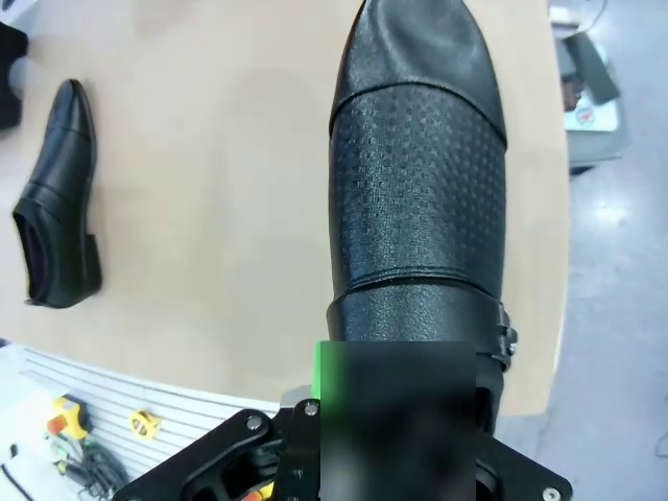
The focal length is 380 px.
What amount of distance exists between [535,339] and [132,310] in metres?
0.43

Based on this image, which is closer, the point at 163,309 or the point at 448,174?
the point at 448,174

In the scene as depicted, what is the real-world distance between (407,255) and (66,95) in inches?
17.54

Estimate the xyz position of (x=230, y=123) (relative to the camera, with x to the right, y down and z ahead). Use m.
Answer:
(-0.098, -0.126, 0.330)

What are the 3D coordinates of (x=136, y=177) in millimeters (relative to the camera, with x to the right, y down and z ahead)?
(-216, -87, 366)

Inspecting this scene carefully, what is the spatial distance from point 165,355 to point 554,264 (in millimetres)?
412

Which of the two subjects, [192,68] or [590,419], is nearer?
[192,68]

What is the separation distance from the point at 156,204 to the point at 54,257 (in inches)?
5.05

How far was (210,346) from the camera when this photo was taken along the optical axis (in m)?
0.38

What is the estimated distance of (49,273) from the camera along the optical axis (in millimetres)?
322

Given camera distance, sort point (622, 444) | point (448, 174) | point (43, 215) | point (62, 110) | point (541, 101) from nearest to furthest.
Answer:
point (448, 174), point (541, 101), point (43, 215), point (62, 110), point (622, 444)

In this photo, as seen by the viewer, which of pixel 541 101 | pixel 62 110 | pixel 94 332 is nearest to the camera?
pixel 541 101

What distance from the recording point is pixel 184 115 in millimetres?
340

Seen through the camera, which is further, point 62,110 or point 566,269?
point 62,110

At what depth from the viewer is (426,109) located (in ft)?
0.39

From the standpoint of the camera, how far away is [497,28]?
25.9 cm

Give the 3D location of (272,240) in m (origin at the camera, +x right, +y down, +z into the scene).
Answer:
(-0.057, -0.016, 0.340)

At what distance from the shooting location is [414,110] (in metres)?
0.12

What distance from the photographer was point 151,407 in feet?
1.99

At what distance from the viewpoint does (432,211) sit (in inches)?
4.50

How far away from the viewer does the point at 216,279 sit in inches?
14.25

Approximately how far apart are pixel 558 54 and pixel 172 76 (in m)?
0.72

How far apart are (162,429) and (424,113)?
28.01 inches
